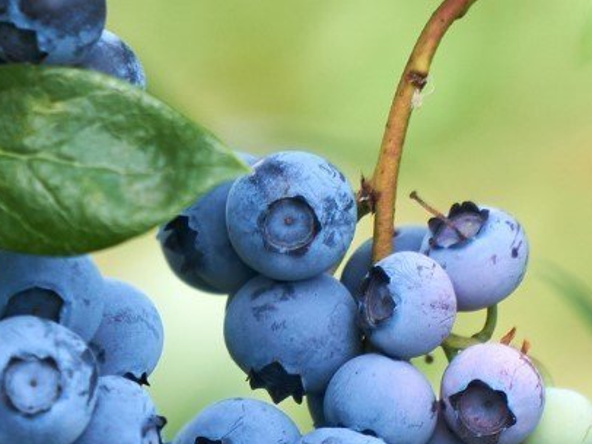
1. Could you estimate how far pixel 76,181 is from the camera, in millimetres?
Maybe 294 mm.
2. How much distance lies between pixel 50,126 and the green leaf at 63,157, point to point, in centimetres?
~0.5 cm
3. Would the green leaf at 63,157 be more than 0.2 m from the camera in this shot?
Yes.
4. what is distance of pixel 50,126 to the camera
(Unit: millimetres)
Roughly 299 mm from the viewpoint.
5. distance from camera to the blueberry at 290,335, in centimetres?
Roughly 33.7 cm.
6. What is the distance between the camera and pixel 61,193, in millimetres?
Somewhere near 294 mm.
